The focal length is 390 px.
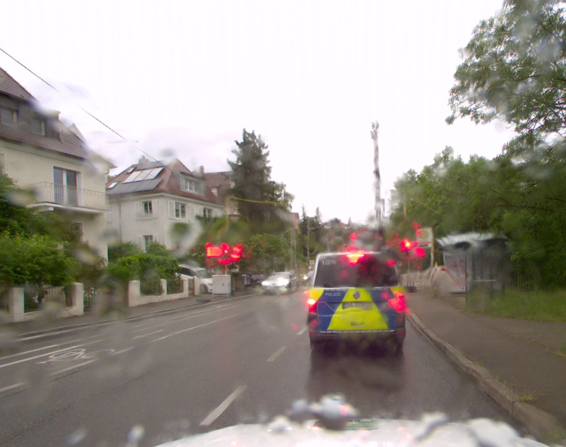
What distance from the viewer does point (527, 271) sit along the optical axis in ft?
66.1

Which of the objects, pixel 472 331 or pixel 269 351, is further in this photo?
pixel 472 331

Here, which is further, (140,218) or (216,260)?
(140,218)

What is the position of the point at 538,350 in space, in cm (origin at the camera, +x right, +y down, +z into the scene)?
(421, 206, 572)

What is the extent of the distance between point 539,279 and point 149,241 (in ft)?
103

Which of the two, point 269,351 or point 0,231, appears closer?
point 269,351

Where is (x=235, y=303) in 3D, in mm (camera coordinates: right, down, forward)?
(-2267, 3981, 19754)

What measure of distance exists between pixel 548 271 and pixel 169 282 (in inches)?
755

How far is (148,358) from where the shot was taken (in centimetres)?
736

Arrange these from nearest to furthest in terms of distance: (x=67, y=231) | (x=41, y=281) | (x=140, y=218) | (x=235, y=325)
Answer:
(x=235, y=325) < (x=41, y=281) < (x=67, y=231) < (x=140, y=218)

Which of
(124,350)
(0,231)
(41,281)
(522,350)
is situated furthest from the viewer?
(0,231)

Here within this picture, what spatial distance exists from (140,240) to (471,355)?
35322 millimetres

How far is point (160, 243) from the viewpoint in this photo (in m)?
36.4

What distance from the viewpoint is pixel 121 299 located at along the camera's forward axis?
61.0 feet

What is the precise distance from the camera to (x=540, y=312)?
9.68 meters

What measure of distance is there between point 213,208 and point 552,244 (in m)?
32.3

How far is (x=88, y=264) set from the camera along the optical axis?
23021 mm

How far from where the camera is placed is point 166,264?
73.2 ft

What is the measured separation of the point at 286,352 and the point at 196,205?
34903 mm

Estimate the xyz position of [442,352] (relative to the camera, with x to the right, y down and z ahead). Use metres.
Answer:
(2.97, 2.37, 6.70)

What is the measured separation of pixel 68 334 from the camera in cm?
1079

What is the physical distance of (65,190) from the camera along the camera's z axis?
979 inches

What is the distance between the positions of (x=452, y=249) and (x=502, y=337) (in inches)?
450
